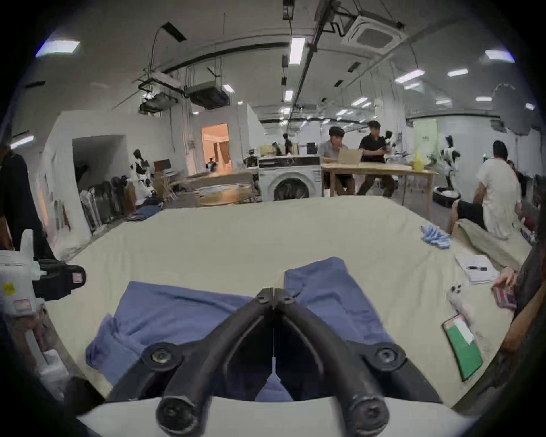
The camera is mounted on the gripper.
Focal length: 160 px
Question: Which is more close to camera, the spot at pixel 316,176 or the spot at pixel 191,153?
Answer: the spot at pixel 316,176

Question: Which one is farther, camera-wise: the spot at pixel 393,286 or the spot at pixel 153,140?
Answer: the spot at pixel 153,140

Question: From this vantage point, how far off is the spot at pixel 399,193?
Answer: about 3.04 m

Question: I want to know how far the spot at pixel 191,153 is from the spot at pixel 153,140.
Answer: about 1.63 m

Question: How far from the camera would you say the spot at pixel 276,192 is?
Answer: about 1.53 m

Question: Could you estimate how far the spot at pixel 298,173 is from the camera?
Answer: about 1.43 m

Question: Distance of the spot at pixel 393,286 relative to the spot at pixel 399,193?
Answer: about 3.93 m

